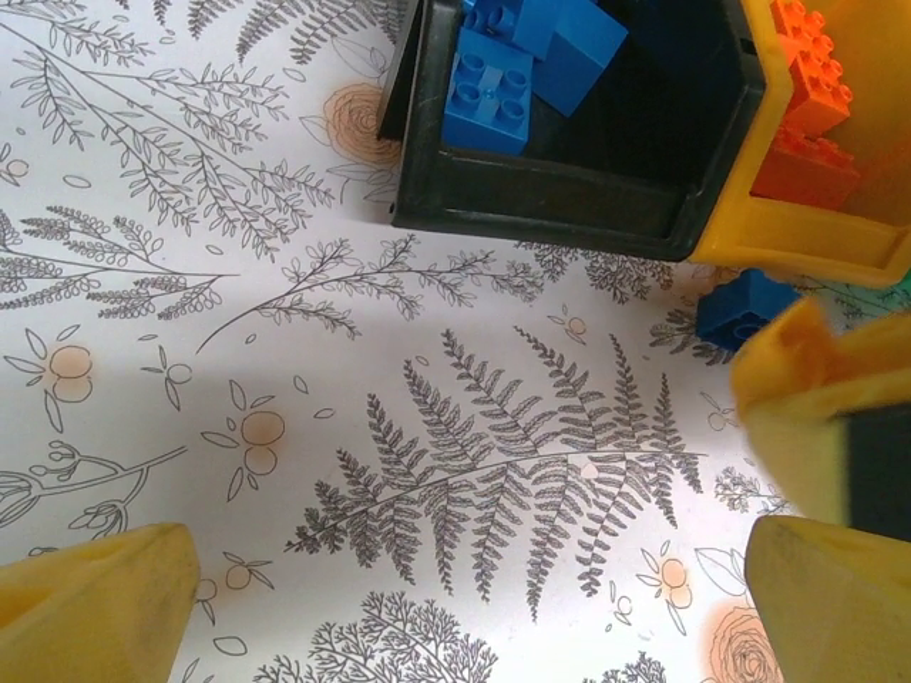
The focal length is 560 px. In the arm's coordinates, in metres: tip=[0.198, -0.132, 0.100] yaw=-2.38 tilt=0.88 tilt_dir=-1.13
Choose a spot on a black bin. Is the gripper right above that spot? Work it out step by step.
Black bin: at (570, 199)
Spot straight below the gripper: (367, 552)
Error right in the image ≈ 0.057 m
Error up in the image ≈ 0.114 m
Image right, in the arm's axes = (cos(yaw), sin(yaw)) = (cos(-2.38), sin(-2.38)) = (-0.724, -0.690)
Image up, in the arm's axes = (-sin(yaw), cos(yaw)) = (0.690, -0.724)
Move = error right × image right + error up × image up = 0.057 × (-0.724, -0.690) + 0.114 × (0.690, -0.724) = (0.037, -0.122) m
Target = tip + move = (0.198, -0.132) + (0.037, -0.122) = (0.235, -0.254) m
Distance to move = √(0.037² + (-0.122)²) = 0.127 m
Lined up (within 0.02 m)? 0.127 ≥ 0.02, so no
